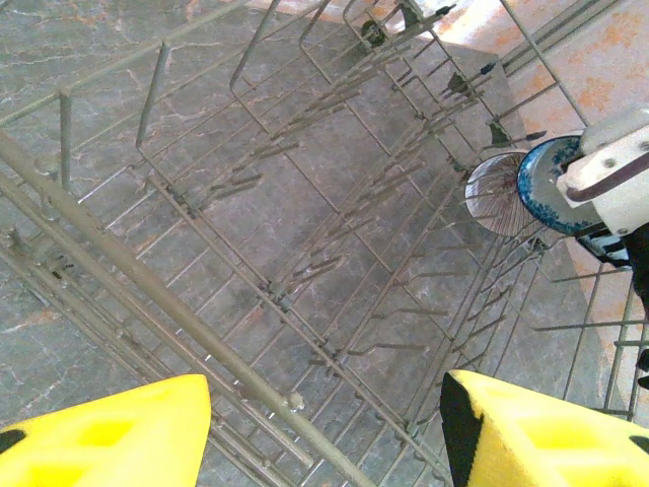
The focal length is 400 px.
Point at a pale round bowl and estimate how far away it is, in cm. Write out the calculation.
Position in the image: (494, 194)
Opposite edges: (492, 157), (504, 236)
Apparent size = √((504 - 492)² + (236 - 157)²) = 80 px
True size ≈ 10.5 cm
Distance from the camera = focal length · true size / apparent size = 400 · 10.5 / 80 = 52.5 cm
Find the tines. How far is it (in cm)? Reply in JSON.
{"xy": [295, 145], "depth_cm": 43.0}
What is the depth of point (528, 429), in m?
0.070
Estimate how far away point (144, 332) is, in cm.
31.5
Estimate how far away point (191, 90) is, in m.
0.393
